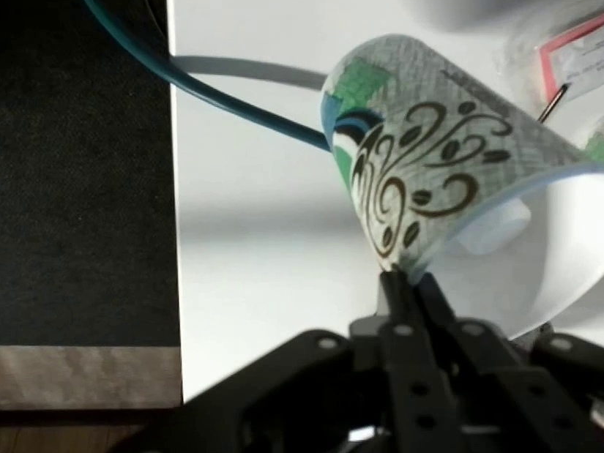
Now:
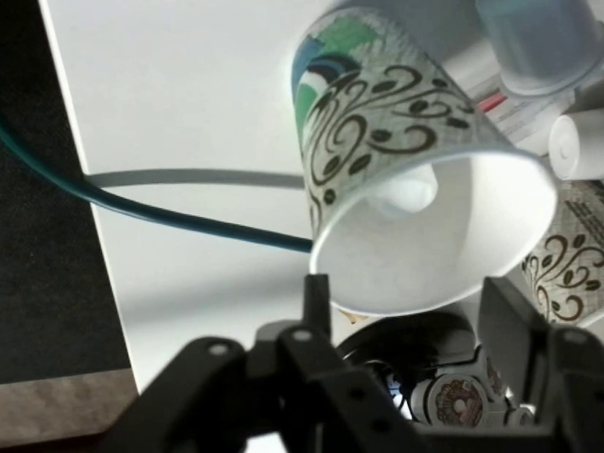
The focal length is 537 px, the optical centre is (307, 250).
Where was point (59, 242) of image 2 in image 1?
[107, 210]
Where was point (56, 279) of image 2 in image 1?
[99, 246]
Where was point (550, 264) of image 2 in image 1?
out of view
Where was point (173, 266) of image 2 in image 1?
[238, 177]
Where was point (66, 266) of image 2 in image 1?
[110, 234]
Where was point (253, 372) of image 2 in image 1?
on the gripper
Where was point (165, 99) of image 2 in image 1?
out of view
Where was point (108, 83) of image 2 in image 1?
out of view
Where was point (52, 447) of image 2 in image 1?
[73, 415]
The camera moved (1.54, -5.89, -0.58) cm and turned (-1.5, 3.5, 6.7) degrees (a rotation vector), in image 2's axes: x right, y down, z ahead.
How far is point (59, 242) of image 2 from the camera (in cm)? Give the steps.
Match in image 1: (107, 210)
Lens distortion: small
With the camera's turn undone = (107, 210) rotated by (1.5, -3.5, -6.7) degrees = (64, 221)
Shift in y = 221 - 242 = -21 px
Pixels from centre = 221 - 250 = -29 px
Depth = (focal length · move down - pixels from centre · move ahead) / shift = (537 · (-5.89) - (-29) · (-0.58)) / (-21) = (-3162.93 - 16.82) / (-21) = -3179.75 / (-21) = 151.4 cm
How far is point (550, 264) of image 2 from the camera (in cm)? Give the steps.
Match in image 1: out of view, so can't triangulate
Depth by eye ≈ 30.7 cm
